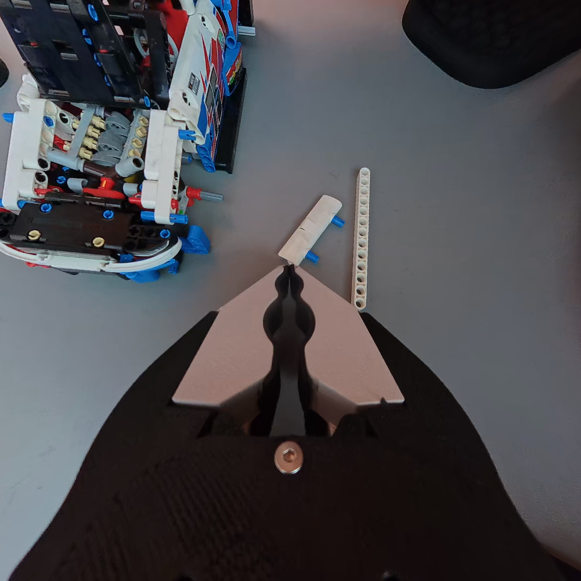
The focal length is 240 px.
Prompt: Estimate the true distance between point (x=333, y=69) and point (x=81, y=129). I need it in centimetres. No need to be exact. Tell me briefly.
Response: ~20 cm

Prompt: Point (x=471, y=51) from point (x=440, y=72), distance, in centimetres? No need to be exact. Tell me briefly.
Response: Around 2 cm, point to point.

Prompt: Work out how far point (x=37, y=263) is from the camera's viewpoint. I need it in centimetres. No need to be exact. Tell me briefly.
Response: Point (x=37, y=263) sits about 13 cm away.

Prompt: distance from point (x=533, y=413) to point (x=37, y=263), in centimetres? No need to be exact. Tell me briefly.
Response: About 29 cm apart.

